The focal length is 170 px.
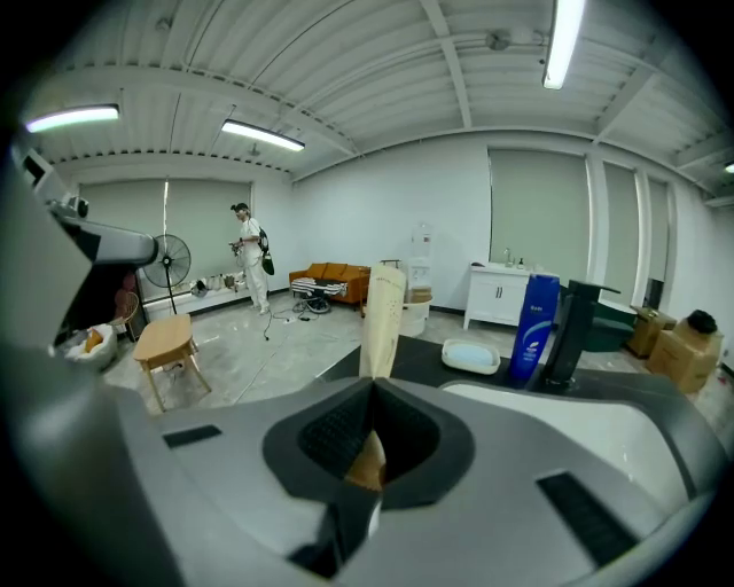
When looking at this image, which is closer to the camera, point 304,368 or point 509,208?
point 304,368

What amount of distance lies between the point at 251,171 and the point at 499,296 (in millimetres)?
5124

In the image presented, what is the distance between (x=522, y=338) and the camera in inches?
9.35

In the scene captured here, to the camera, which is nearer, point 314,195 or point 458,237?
point 458,237

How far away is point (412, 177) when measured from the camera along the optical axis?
250.0 cm

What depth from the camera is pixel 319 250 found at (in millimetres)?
3886

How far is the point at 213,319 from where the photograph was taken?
240.7 cm

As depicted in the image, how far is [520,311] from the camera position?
66.66 inches

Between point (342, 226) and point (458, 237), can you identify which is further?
point (342, 226)

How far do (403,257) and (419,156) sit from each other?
1721 mm

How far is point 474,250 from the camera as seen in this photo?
7.493ft

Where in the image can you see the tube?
(381, 322)

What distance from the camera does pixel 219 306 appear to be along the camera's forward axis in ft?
9.590

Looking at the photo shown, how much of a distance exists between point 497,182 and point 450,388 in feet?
9.618

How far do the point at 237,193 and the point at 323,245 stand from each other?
7.611 ft

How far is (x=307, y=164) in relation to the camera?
334.4 centimetres

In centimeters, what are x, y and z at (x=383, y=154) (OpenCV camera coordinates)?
(19.4, -248.7, 263.9)

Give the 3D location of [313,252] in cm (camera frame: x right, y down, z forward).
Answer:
(-142.2, -95.4, 400.2)
